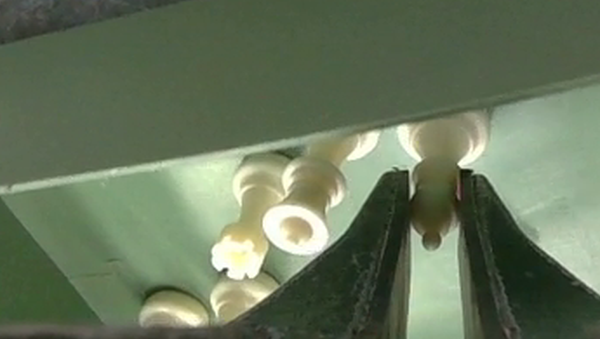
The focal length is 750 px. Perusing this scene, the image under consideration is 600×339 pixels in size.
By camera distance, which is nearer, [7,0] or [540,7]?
[540,7]

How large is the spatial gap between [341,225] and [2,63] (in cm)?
8.3

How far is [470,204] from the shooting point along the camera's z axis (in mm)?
121

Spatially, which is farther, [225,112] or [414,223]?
[414,223]

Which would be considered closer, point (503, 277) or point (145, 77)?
point (503, 277)

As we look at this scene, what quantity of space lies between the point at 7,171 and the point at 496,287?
77mm

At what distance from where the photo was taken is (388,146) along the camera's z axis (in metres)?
0.172

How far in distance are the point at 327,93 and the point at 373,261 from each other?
2.3 centimetres

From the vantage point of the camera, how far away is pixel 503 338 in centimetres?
7.0

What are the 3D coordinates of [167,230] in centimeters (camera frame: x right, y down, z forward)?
(-3.4, 1.6, 21.2)

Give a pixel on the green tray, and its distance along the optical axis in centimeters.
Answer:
(232, 91), 11.5 centimeters

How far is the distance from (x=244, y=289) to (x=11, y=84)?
8.4cm

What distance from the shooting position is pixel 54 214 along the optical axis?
0.720ft

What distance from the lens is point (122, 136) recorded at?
0.118 metres

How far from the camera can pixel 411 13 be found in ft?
0.369

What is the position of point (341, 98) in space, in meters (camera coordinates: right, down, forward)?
(0.006, -0.010, 0.101)

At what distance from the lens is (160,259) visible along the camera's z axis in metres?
0.221

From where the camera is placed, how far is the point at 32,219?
0.224 meters
